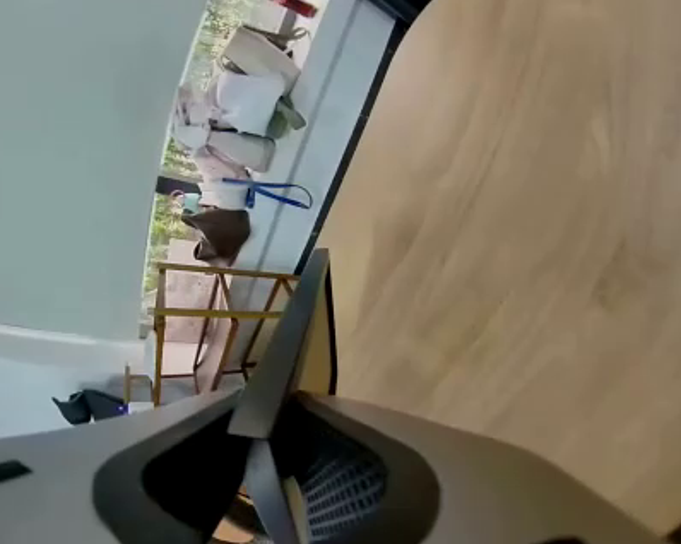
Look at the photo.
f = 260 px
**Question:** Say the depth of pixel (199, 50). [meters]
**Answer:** approx. 0.675 m

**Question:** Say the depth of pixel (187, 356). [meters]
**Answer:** approx. 1.123 m

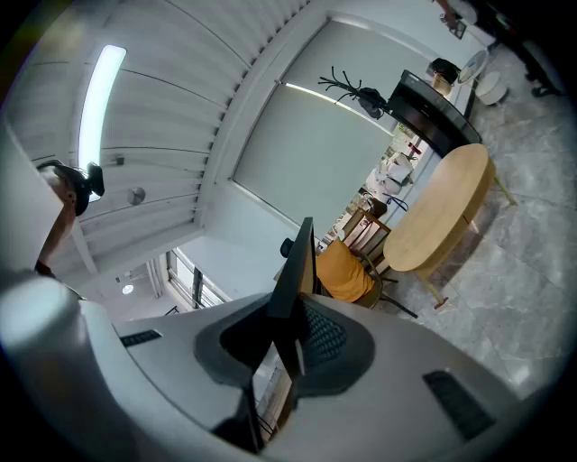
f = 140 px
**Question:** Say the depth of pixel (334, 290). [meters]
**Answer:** approx. 1.064 m

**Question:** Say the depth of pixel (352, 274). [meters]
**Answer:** approx. 1.001 m

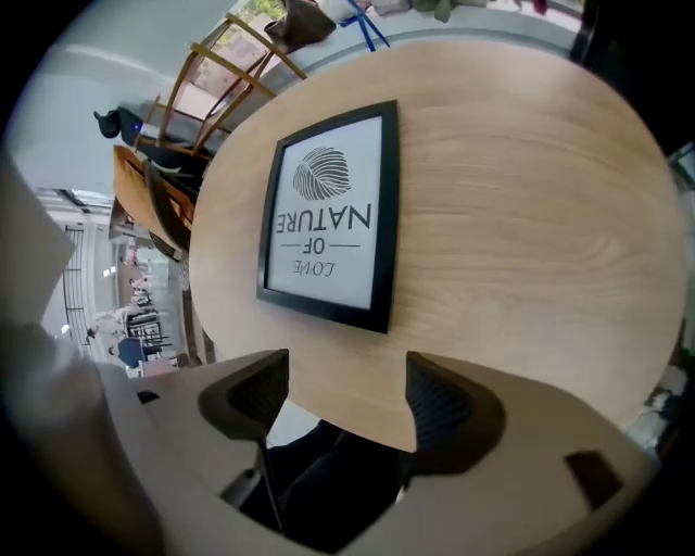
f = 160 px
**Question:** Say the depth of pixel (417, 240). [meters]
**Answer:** approx. 0.109 m

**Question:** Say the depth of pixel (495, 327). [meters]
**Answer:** approx. 0.084 m

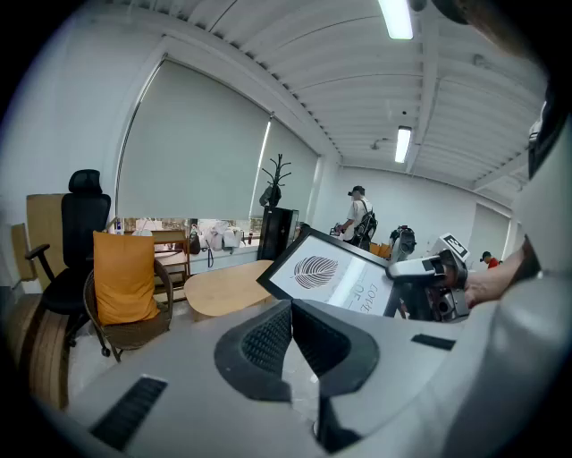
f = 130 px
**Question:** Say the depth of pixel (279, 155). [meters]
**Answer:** approx. 1.599 m

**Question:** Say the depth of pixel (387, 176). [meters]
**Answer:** approx. 3.057 m

